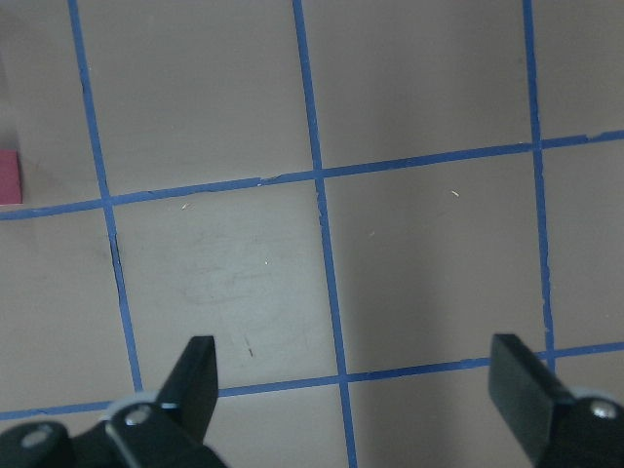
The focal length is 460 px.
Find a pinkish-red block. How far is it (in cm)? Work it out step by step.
Position in the image: (10, 170)
Edges: (10, 150), (10, 204)
Size in pixels = 204 - 150 = 54 px
Physical size ≈ 5.9 cm
Depth = focal length * physical size / size in pixels = 460 * 5.9 / 54 = 50.3 cm
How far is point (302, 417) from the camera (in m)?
0.53
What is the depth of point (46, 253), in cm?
51.5
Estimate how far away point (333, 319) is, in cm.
52.0
